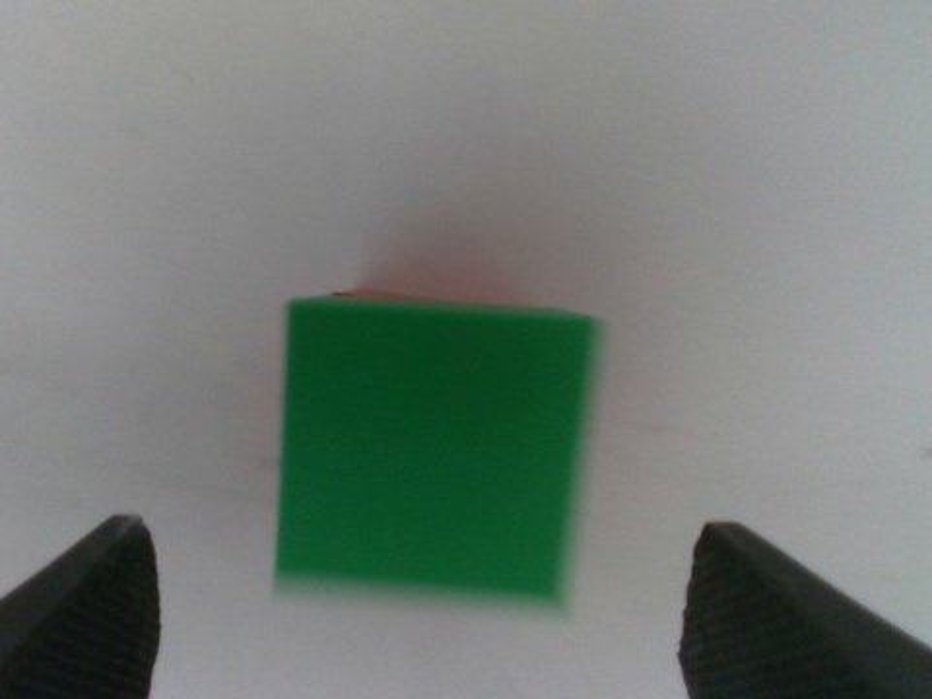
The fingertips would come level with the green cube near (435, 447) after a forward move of 4.3cm.
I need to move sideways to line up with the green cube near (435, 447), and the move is 0.5cm to the right.
